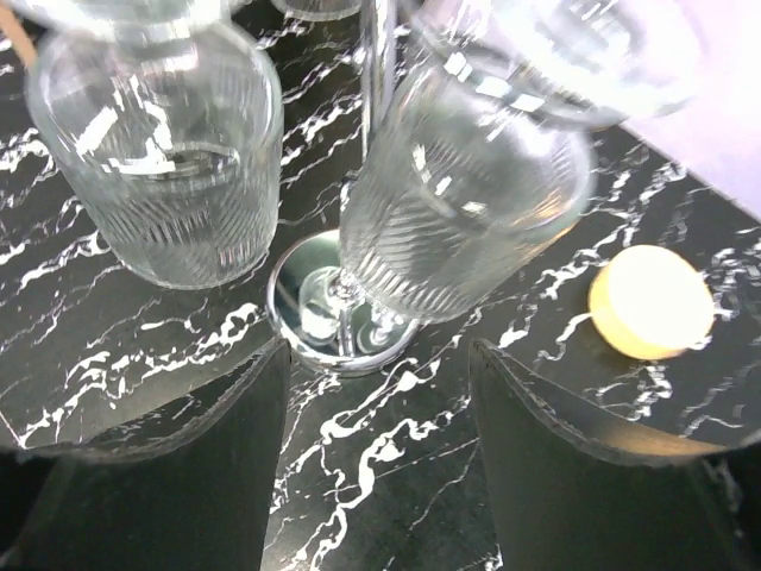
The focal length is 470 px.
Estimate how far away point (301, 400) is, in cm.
39.2
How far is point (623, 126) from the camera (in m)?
0.595
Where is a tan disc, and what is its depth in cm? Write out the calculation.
Position in the image: (651, 303)
Edge pixels: (618, 253), (680, 352)
Size in the image = √((680 − 618)² + (352 − 253)²) = 117 px
Actual size ≈ 10.6 cm
Distance from the camera = focal length × actual size / size in the image = 470 × 10.6 / 117 = 42.6 cm
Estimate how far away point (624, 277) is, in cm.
44.0
